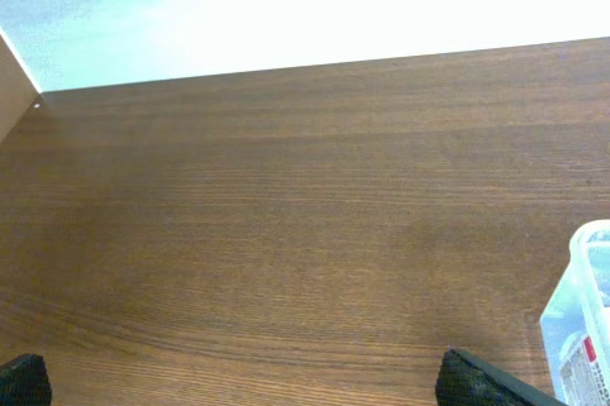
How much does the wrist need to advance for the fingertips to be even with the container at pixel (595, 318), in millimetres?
89
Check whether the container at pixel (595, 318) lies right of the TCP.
yes
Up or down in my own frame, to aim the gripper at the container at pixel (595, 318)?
down
